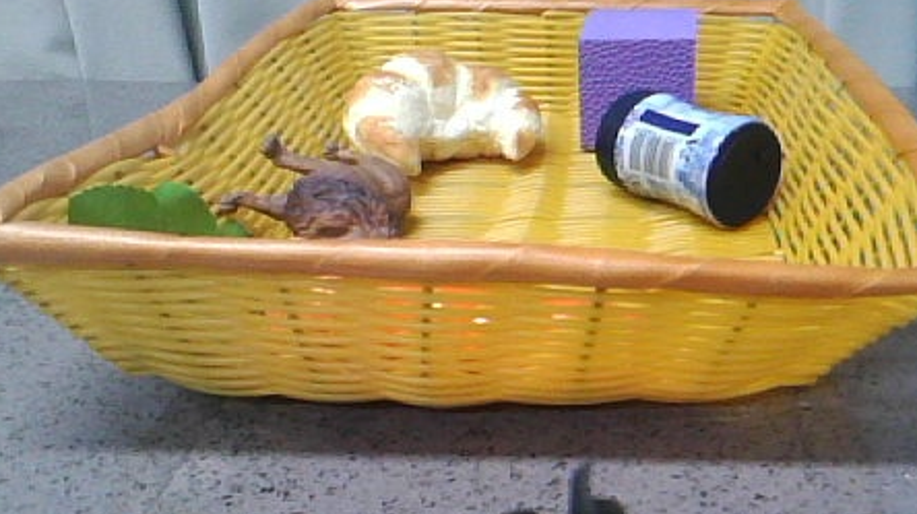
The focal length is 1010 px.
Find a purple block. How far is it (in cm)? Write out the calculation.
Location: (630, 50)
Endpoints: (581, 78), (694, 78)
Span in the image = 694 - 581 = 113 px
Physical span ~ 5.8 cm
Depth = focal length * physical span / span in the image = 1010 * 5.8 / 113 = 51.8 cm
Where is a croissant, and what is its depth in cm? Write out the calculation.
Location: (430, 108)
Endpoints: (344, 123), (526, 97)
Span in the image = sqrt((526 - 344)**2 + (123 - 97)**2) = 184 px
Physical span ~ 9.3 cm
Depth = focal length * physical span / span in the image = 1010 * 9.3 / 184 = 51.0 cm
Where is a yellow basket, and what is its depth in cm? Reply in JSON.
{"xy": [535, 283], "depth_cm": 25.7}
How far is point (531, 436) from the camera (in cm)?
30.4
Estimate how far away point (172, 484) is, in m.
0.285
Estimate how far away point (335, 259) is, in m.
0.256
